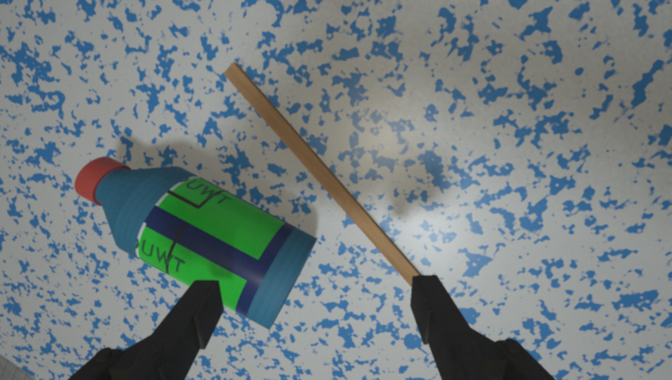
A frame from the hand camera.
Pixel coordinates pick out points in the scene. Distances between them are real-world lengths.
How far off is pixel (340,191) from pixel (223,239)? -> about 0.077 m
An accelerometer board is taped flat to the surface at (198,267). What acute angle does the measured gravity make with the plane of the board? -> about 89 degrees
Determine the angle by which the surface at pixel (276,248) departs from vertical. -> about 33 degrees
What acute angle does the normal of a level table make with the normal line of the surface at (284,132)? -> about 0 degrees
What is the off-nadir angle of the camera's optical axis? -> about 16 degrees
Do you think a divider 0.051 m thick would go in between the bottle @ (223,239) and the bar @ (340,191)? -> no
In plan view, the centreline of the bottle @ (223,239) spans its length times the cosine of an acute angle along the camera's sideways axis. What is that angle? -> about 26 degrees
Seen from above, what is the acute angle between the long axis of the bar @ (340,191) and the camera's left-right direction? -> about 48 degrees
